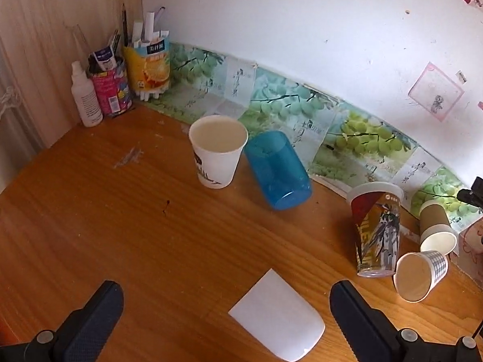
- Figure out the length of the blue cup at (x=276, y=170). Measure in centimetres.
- 11.3 cm
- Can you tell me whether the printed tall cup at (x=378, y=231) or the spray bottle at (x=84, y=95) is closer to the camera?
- the printed tall cup
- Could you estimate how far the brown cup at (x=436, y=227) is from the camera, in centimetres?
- 29.0 cm
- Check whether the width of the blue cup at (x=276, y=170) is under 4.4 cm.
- nope
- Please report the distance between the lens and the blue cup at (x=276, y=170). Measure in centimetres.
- 31.7 cm
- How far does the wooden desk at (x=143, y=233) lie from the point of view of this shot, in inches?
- 12.2 in
